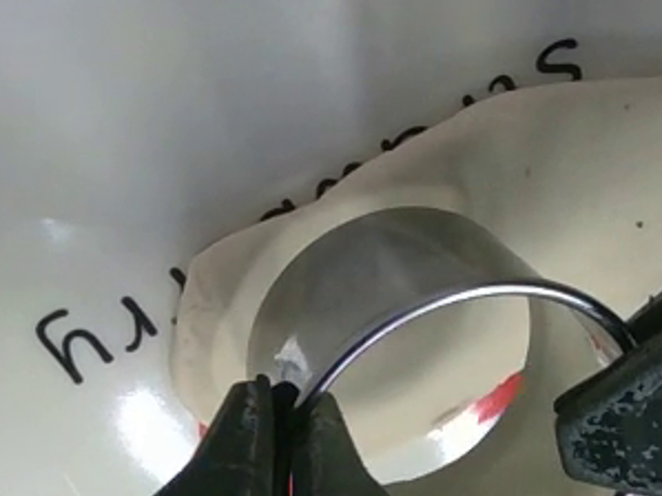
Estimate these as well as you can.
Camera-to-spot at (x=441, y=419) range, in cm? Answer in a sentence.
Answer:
From the viewpoint of this photo, the spot at (x=441, y=419) is 20.5 cm away.
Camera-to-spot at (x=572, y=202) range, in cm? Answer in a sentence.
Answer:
From the viewpoint of this photo, the spot at (x=572, y=202) is 18.3 cm away.
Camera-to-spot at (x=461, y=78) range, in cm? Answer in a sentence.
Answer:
From the viewpoint of this photo, the spot at (x=461, y=78) is 16.7 cm away.
